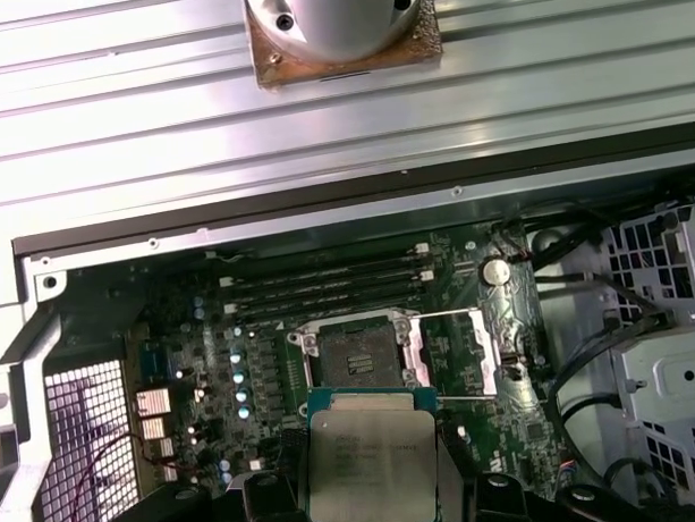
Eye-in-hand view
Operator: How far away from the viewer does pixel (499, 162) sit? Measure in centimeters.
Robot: Approx. 20.1 cm.
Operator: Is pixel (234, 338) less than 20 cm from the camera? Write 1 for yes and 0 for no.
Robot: 0
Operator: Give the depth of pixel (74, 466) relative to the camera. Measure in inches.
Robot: Approx. 9.5 in.
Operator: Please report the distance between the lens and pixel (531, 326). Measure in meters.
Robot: Approx. 0.342 m.
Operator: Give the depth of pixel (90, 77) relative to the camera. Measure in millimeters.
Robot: Approx. 381 mm.
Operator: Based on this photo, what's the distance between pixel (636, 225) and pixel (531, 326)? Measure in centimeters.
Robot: Approx. 10.1 cm.
